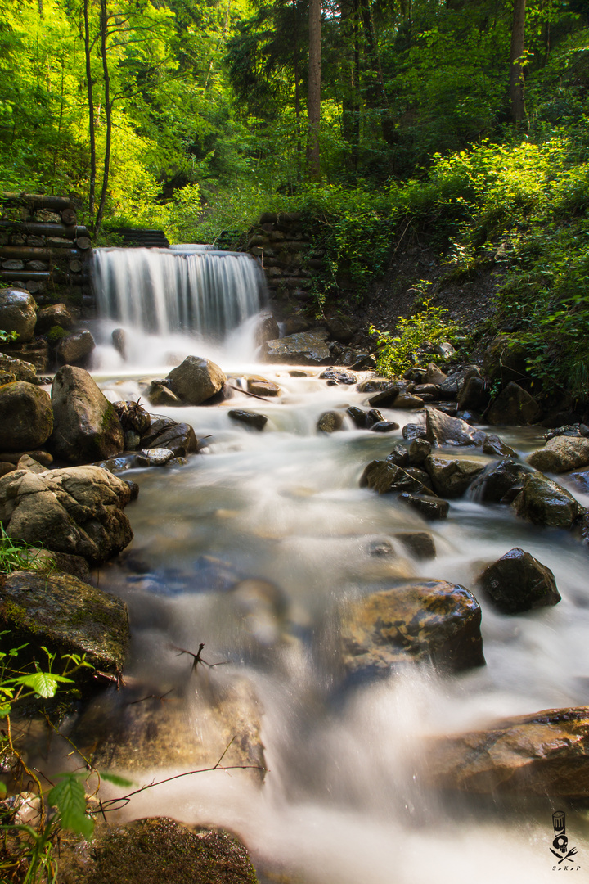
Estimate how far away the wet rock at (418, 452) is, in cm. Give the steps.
Opposite edges: (419, 438), (419, 466)
True span ≈ 27.5 cm
Apparent span = 466 − 438 = 28 px
Focal length ≈ 460 px
Distance from the camera = focal length × true span / apparent span = 460 × 27.5 / 28 = 451.8 cm
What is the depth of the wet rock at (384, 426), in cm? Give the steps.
Opposite edges: (371, 426), (399, 426)
True span ≈ 36.9 cm
Apparent span = 399 − 371 = 28 px
Distance from the camera = focal length × true span / apparent span = 460 × 36.9 / 28 = 606.2 cm
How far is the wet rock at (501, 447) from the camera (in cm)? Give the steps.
Opposite edges: (482, 450), (517, 454)
True span ≈ 37.5 cm
Apparent span = √((517 − 482)² + (454 − 450)²) = 35 px
Distance from the camera = focal length × true span / apparent span = 460 × 37.5 / 35 = 492.9 cm
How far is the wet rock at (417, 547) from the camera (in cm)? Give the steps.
Opposite edges: (394, 536), (432, 537)
True span ≈ 27.5 cm
Apparent span = √((432 − 394)² + (537 − 536)²) = 38 px
Distance from the camera = focal length × true span / apparent span = 460 × 27.5 / 38 = 332.9 cm
